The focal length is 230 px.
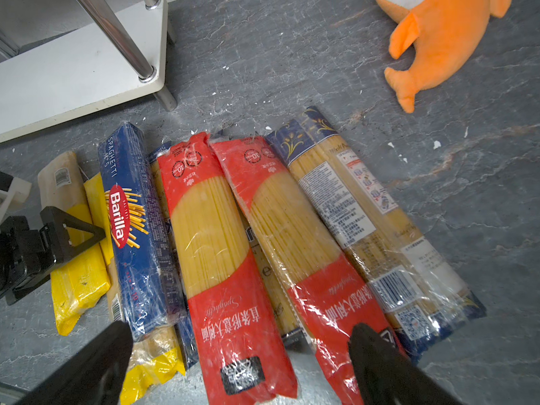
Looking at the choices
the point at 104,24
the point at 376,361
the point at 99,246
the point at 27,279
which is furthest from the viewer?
the point at 99,246

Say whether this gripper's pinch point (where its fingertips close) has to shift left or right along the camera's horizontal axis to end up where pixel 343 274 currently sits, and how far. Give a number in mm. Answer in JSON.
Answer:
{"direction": "right", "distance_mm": 81}

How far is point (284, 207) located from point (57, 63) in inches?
19.75

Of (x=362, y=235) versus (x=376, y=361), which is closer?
(x=376, y=361)

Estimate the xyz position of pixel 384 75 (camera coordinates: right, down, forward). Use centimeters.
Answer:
(14.9, -15.8, 32.4)

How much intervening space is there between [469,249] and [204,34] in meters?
0.509

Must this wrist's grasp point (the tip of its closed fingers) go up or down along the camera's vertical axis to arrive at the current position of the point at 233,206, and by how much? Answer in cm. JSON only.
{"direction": "up", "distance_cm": 4.6}

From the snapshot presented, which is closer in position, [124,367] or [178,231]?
[124,367]

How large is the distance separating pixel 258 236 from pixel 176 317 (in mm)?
117

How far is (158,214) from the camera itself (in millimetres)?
267

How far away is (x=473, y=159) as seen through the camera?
289mm

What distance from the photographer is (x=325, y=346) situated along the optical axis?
21.0 centimetres

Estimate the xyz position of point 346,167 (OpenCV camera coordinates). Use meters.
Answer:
(0.084, -0.037, 0.272)

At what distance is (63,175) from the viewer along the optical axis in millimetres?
335

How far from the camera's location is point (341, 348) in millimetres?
205

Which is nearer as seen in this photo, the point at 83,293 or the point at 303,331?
the point at 303,331

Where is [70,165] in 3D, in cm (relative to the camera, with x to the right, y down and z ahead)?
(-34.6, -6.0, 35.0)

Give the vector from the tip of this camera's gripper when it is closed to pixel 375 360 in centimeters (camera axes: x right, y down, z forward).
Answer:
(4.9, 0.0, -1.1)

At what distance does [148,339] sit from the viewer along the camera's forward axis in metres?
0.248

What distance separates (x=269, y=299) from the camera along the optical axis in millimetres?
238

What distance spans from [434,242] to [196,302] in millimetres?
258

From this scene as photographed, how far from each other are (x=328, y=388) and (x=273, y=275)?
0.116 meters

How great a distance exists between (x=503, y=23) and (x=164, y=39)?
0.471 m

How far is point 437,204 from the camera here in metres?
0.279

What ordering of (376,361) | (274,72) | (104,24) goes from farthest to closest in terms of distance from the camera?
(274,72), (104,24), (376,361)

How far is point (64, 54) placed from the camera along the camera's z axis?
0.383 meters

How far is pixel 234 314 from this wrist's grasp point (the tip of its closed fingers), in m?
0.126
